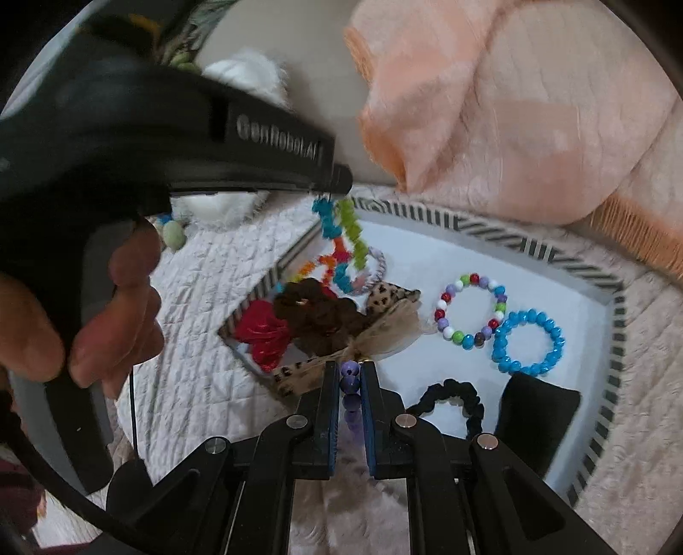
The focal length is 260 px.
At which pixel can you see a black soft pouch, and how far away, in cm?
[538, 410], 11.7 cm

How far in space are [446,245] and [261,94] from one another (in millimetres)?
372

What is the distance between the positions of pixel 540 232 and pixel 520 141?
0.107 metres

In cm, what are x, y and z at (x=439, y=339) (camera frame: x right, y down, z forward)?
(7.8, 3.0, 20.4)

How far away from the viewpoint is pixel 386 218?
0.976 feet

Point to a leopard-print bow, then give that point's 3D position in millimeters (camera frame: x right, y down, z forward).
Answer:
(384, 316), at (31, 10, 198)

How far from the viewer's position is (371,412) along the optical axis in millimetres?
86

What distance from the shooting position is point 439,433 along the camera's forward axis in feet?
0.230

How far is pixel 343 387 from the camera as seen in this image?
120 millimetres

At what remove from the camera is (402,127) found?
0.260m

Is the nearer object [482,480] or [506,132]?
[482,480]

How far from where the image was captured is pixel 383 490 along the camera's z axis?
0.151 metres

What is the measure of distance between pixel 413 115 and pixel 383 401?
0.978 ft

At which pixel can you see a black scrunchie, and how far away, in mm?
(452,399), 173 mm

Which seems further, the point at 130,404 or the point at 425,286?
the point at 130,404

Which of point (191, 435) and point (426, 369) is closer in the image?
point (426, 369)

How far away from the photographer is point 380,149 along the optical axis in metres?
0.301

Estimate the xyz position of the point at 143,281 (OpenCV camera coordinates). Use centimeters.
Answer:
(-6.4, -0.7, 6.6)

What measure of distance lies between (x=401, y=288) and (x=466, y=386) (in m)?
0.110

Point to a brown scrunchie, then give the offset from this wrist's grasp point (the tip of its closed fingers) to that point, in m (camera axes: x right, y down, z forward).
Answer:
(320, 316), offset (-0.019, -0.027, 0.074)

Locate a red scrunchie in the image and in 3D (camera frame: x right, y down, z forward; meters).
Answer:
(265,333), at (-0.073, 0.028, 0.237)

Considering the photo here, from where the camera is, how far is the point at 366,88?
0.289m
